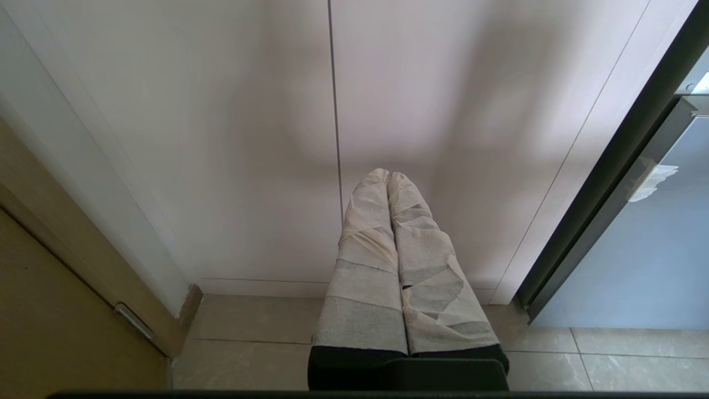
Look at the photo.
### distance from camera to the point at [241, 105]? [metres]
The camera is 0.676 metres from the point at [241, 105].

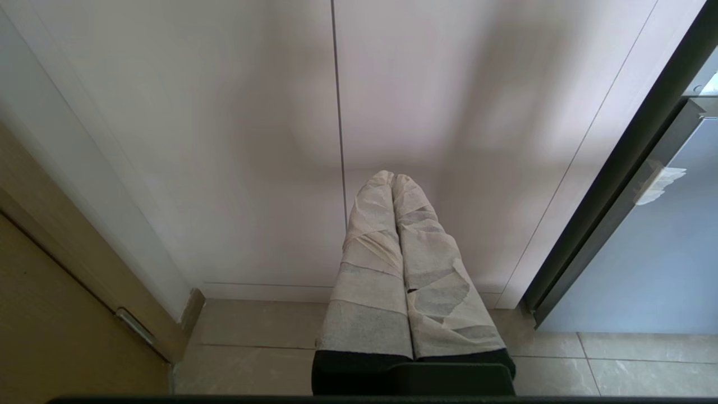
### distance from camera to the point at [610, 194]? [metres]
The camera is 0.766 metres from the point at [610, 194].

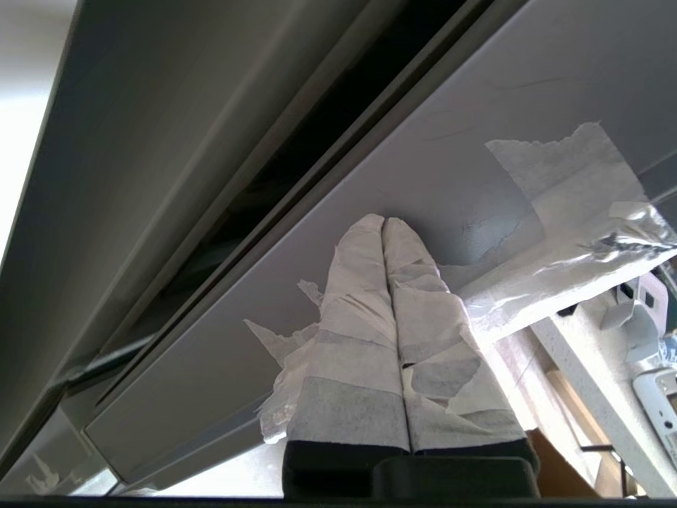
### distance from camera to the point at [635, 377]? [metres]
The camera is 0.789 metres from the point at [635, 377].

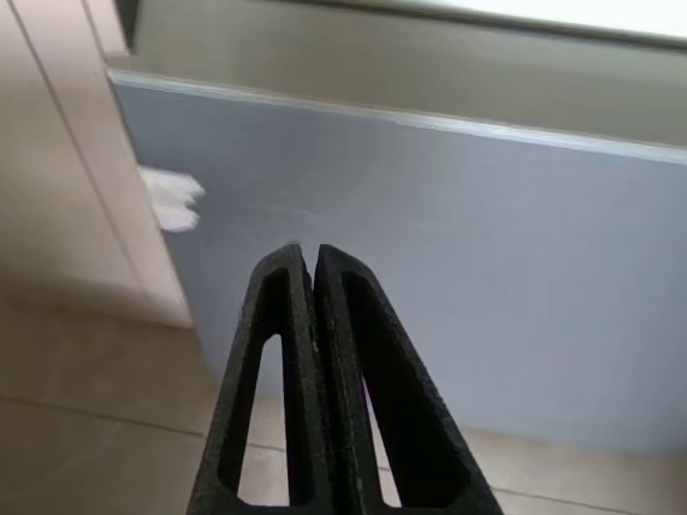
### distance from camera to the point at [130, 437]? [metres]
The camera is 1.109 metres from the point at [130, 437].

